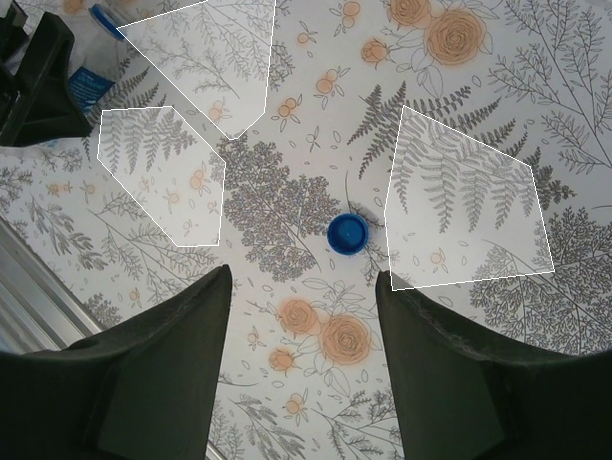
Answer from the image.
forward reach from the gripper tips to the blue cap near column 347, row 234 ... 0.100 meters
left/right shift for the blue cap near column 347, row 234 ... 0.031 meters to the right
